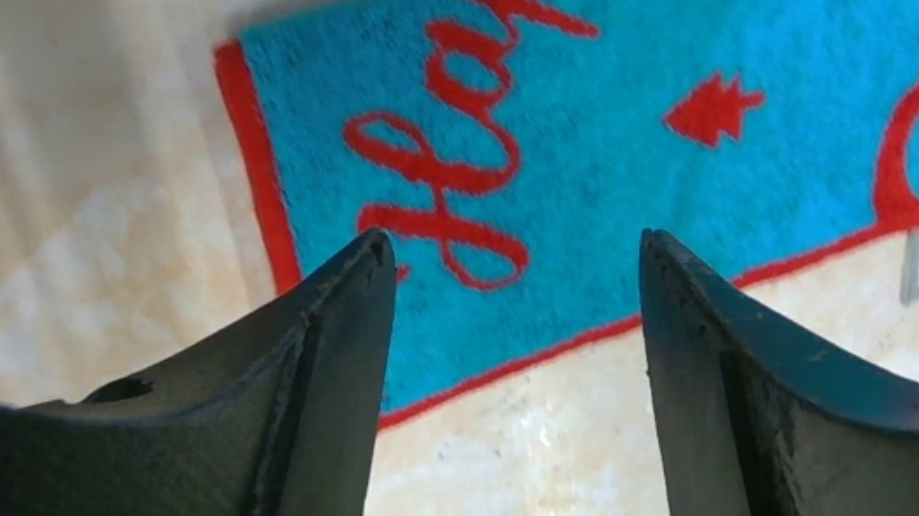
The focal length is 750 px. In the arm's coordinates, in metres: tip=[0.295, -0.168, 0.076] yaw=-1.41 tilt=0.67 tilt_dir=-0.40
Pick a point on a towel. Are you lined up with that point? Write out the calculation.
Towel: at (766, 87)
Going straight down, the gripper lands at: (434, 164)
Error right in the image ≈ 0.110 m
Error up in the image ≈ 0.011 m
Image right, in the arm's axes = (cos(yaw), sin(yaw)) = (cos(-1.41), sin(-1.41)) = (0.160, -0.987)
Image up, in the arm's axes = (-sin(yaw), cos(yaw)) = (0.987, 0.160)
Move = error right × image right + error up × image up = 0.110 × (0.160, -0.987) + 0.011 × (0.987, 0.160) = (0.028, -0.107) m
Target = tip + move = (0.295, -0.168) + (0.028, -0.107) = (0.323, -0.275) m
Distance to move = √(0.028² + (-0.107)²) = 0.111 m
Lined up (within 0.02 m)? 0.111 ≥ 0.02, so no
